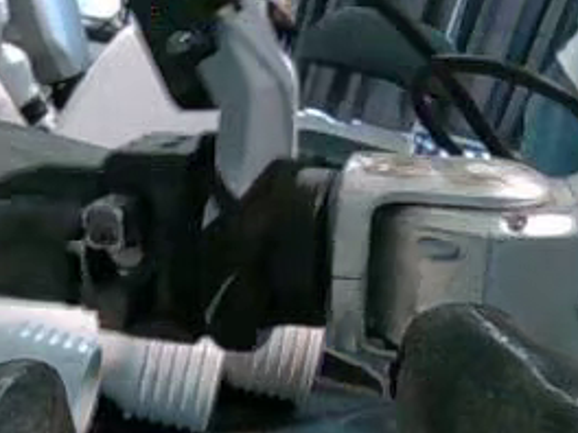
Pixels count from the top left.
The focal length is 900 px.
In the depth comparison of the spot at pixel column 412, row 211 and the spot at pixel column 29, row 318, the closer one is the spot at pixel column 412, row 211.
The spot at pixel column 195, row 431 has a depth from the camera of 341 mm.
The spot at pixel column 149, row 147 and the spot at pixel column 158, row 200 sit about 18 mm from each other.
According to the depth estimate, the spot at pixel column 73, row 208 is 269 mm from the camera.
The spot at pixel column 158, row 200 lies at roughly 258 mm from the camera.
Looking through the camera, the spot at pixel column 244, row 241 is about 254 mm away.
